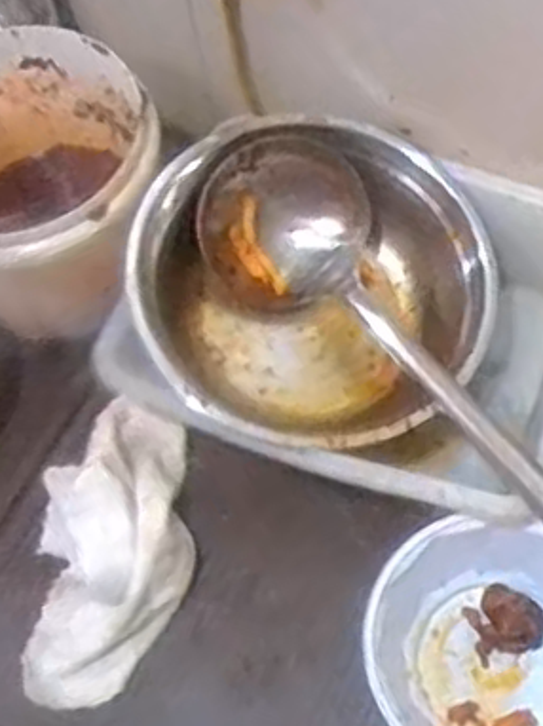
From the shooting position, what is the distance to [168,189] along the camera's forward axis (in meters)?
0.798

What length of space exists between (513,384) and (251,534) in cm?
22.1

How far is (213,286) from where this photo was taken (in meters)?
0.830

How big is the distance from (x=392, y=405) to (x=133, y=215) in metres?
0.225

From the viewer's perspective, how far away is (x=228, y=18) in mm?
832

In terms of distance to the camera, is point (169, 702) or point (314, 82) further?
point (314, 82)

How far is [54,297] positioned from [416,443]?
0.279 metres

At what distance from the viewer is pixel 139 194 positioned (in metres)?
0.778

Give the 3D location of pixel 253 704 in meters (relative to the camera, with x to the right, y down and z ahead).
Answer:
(-0.011, 0.219, 0.736)

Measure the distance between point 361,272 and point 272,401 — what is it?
4.55 inches

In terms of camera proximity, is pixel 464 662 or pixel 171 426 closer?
pixel 464 662

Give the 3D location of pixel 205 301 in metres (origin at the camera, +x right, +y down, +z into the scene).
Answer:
(-0.048, -0.045, 0.828)

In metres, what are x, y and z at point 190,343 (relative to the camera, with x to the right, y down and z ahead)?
(-0.058, -0.015, 0.819)

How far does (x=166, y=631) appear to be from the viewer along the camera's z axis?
776 millimetres

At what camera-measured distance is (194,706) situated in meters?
0.746

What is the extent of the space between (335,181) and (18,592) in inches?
14.51

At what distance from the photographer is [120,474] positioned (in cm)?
79.8

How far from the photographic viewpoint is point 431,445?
2.587ft

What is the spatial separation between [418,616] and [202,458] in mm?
202

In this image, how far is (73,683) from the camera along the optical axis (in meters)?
0.753

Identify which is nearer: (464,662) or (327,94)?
(464,662)
